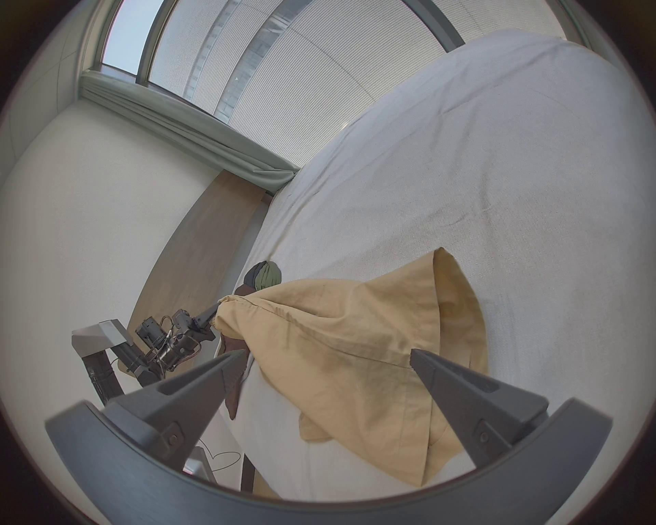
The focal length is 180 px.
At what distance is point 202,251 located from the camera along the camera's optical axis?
0.93m

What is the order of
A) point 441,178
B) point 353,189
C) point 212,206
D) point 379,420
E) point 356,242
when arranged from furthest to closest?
point 212,206 → point 353,189 → point 356,242 → point 441,178 → point 379,420

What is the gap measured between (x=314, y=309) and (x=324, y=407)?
0.12m

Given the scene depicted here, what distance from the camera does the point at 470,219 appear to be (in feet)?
0.56

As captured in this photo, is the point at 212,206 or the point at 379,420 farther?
the point at 212,206

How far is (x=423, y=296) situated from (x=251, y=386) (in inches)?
18.51

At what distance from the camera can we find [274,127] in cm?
101.6

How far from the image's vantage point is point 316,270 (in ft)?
1.26

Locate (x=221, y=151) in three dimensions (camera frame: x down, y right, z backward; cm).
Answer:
(-77.2, -73.3, -99.6)

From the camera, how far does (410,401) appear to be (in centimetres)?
11.1

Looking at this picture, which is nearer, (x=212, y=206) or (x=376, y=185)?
(x=376, y=185)

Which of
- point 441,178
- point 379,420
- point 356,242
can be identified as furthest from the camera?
point 356,242

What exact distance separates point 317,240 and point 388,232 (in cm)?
21.1

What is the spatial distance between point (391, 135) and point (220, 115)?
50.18 inches

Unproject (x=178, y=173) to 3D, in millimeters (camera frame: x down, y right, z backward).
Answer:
(-651, -1086, -964)

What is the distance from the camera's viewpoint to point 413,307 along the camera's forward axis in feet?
0.47

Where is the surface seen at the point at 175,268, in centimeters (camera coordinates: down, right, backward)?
(3.1, -84.4, -79.8)

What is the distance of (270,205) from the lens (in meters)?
1.29

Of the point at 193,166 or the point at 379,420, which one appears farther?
the point at 193,166

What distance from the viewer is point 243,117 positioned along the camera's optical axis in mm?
944

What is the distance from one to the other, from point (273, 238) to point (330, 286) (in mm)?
599

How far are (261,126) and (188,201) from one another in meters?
0.72

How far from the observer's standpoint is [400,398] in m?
0.11
